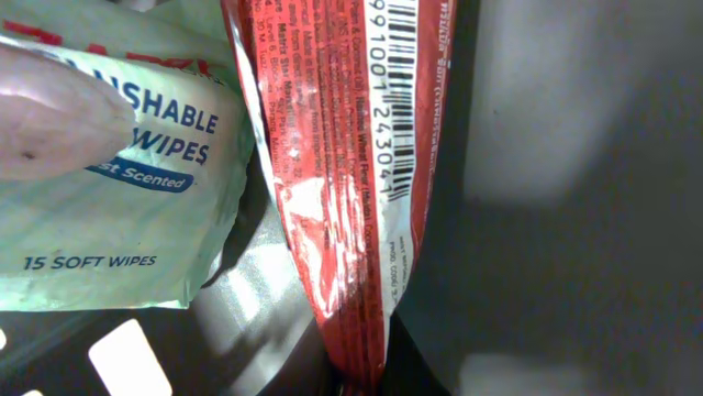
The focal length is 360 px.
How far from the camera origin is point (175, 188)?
67 mm

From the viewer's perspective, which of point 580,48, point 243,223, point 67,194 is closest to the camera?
point 67,194

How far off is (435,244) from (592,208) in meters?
0.037

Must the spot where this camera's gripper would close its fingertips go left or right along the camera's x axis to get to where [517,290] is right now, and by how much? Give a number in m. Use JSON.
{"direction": "right", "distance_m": 0.042}

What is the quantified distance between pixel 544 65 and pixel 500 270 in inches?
1.91

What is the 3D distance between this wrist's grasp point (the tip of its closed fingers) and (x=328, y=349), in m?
0.028

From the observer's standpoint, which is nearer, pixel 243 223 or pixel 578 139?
pixel 578 139

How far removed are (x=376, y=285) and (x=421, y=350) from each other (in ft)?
0.160

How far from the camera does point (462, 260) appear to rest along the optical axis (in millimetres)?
91

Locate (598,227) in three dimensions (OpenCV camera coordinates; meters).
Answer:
(0.056, 0.007, 0.081)

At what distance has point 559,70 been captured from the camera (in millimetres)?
75

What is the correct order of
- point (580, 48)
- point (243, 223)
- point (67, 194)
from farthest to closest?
point (243, 223) → point (580, 48) → point (67, 194)

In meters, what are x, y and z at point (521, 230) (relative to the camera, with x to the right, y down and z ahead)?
(0.040, 0.008, 0.086)

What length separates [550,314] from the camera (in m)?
0.090

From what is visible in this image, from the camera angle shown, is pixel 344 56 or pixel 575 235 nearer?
pixel 344 56

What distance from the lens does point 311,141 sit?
58mm

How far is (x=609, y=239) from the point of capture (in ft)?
0.268

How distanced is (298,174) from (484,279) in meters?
0.059

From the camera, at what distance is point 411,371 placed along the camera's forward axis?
60mm

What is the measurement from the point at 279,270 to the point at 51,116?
0.065 meters

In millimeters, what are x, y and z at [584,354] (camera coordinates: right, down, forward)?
(59, 40, 91)

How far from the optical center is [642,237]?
0.080m

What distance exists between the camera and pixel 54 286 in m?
0.057

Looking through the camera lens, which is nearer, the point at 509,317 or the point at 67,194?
the point at 67,194

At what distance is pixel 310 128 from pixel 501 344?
3.07 inches

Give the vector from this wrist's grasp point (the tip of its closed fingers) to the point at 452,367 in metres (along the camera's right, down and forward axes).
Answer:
(0.028, 0.014, 0.005)
